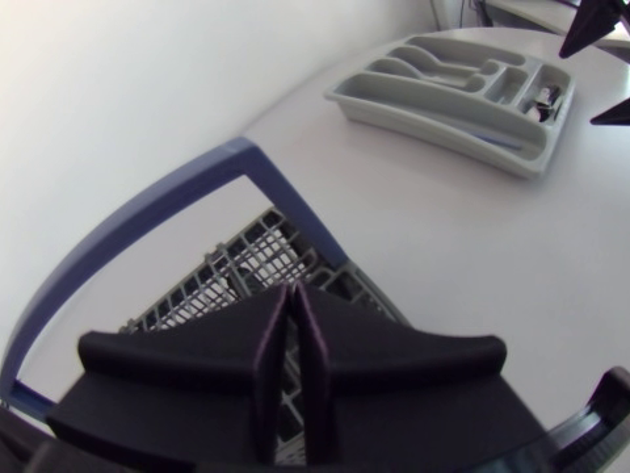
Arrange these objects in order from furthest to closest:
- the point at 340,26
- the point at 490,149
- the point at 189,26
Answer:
1. the point at 340,26
2. the point at 189,26
3. the point at 490,149

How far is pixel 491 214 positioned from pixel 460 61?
380 millimetres

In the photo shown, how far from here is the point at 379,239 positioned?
12.24 inches

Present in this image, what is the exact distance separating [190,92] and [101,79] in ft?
0.632

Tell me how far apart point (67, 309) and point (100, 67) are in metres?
0.514

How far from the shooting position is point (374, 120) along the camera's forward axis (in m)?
0.417

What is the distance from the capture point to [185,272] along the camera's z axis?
39.9cm

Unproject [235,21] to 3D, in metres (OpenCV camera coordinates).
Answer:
(-0.165, -0.464, 0.506)

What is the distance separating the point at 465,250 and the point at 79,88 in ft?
2.101

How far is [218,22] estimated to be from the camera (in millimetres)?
485

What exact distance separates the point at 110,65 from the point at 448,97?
0.578 m

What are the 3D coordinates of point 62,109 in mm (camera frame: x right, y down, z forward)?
(-454, -221, 355)

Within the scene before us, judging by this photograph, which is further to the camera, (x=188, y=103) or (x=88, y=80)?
(x=188, y=103)

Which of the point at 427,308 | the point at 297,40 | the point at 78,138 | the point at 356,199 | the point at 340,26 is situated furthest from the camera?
the point at 340,26

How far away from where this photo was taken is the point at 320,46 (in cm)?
67.8

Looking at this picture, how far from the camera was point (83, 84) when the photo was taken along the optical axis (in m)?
0.364

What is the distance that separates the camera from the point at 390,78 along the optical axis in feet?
1.362

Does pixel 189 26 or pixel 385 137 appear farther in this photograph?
pixel 189 26

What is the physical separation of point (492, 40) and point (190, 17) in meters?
0.681

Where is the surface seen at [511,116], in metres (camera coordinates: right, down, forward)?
(0.249, -0.142, 0.290)

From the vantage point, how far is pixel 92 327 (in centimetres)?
40.3

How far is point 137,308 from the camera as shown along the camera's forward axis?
0.390 meters

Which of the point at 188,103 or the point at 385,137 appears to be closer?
the point at 385,137
